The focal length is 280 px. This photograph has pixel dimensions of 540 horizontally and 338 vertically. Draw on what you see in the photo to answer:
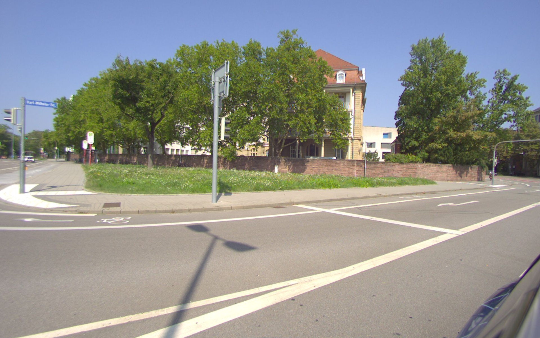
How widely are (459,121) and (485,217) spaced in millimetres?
37060

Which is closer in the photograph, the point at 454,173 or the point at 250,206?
the point at 250,206

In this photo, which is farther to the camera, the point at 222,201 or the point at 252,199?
the point at 252,199

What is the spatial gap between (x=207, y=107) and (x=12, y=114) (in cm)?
3544

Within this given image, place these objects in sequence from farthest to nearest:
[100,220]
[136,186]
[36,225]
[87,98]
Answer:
[87,98] > [136,186] > [100,220] > [36,225]

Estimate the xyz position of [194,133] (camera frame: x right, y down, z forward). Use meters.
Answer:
(-11.37, -4.82, 44.09)

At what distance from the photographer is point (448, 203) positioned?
13.1m

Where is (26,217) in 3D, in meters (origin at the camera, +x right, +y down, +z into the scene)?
(-6.24, 1.30, 7.27)

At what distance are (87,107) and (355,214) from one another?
55.6 m

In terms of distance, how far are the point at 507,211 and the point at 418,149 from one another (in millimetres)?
55428

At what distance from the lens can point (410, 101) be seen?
2026 inches

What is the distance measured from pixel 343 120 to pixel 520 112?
22.1m

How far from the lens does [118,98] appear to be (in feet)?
75.3

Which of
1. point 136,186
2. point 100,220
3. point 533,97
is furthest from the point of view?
point 533,97

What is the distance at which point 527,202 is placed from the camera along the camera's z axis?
47.5 feet

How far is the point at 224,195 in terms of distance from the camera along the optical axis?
12541 mm

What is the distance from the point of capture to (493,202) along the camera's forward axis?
1390cm

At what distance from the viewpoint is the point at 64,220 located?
23.4 ft

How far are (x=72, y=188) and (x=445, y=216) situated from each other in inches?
581

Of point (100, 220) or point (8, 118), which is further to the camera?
point (8, 118)

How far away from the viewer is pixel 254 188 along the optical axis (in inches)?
570

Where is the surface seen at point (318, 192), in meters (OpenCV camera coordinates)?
(2.83, 1.42, 15.25)

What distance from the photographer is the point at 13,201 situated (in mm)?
9080
